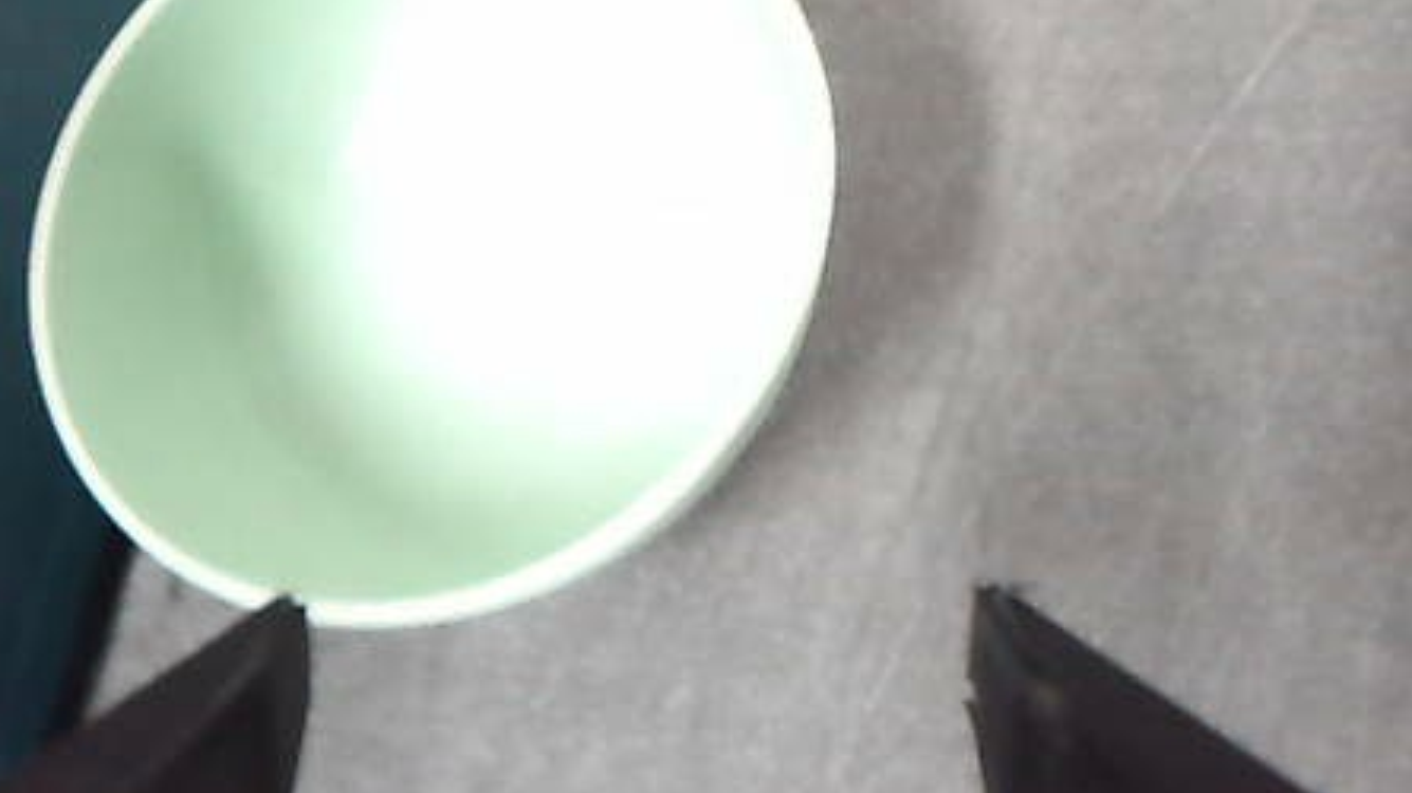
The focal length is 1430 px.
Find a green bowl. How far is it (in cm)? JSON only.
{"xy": [433, 220], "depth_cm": 29.4}
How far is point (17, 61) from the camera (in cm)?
32.8
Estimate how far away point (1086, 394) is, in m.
0.246
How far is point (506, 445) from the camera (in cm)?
27.2
